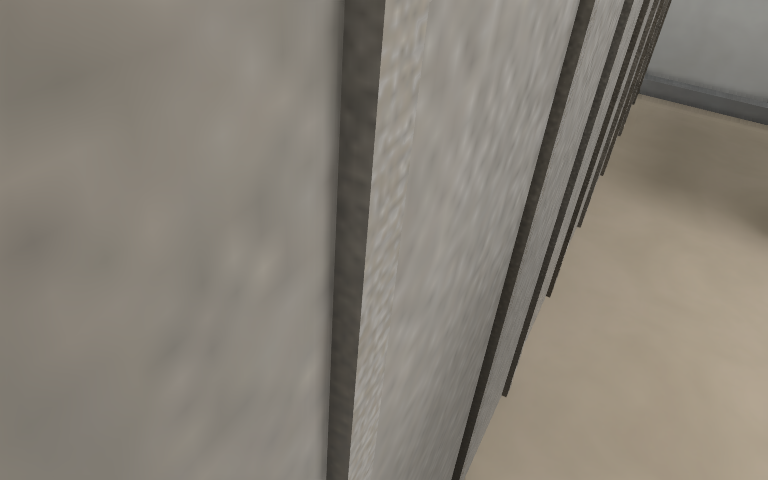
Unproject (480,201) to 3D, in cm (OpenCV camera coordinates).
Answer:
(6.6, -2.6, 40.4)

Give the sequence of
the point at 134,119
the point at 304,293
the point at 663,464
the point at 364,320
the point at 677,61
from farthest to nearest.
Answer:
the point at 677,61 → the point at 663,464 → the point at 364,320 → the point at 304,293 → the point at 134,119

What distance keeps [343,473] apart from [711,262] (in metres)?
1.965

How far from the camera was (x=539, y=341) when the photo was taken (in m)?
1.573

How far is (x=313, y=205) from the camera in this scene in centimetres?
18.1

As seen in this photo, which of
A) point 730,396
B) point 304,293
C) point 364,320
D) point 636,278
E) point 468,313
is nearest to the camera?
point 304,293

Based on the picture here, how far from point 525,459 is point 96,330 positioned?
51.50 inches

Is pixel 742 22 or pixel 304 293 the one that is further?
pixel 742 22

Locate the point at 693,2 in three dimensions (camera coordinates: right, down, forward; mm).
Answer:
(1474, -1131, 2812)

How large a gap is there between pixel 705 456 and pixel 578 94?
1.029 m

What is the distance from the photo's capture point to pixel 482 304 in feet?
1.903

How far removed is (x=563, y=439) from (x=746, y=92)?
7.853ft

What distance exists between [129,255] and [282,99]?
0.054m

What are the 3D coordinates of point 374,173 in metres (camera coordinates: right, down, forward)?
(-0.003, -0.021, 0.184)

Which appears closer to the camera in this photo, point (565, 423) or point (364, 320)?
point (364, 320)

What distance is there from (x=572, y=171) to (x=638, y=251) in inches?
42.99

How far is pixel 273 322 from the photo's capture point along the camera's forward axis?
183mm

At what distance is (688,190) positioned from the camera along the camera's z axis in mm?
2288

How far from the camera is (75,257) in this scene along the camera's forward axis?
0.343ft

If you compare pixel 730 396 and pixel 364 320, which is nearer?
pixel 364 320

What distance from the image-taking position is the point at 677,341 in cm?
161.5

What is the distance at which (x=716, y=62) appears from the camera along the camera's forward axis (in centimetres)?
289.5

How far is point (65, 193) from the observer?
0.321 ft
